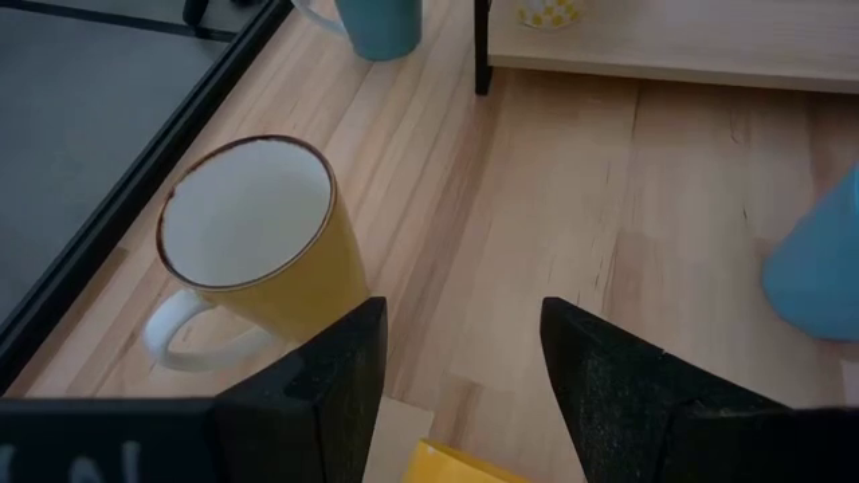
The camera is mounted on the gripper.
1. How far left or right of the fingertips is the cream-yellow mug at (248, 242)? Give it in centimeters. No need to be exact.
10 left
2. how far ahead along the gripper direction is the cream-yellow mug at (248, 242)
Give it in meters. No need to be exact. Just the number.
0.10
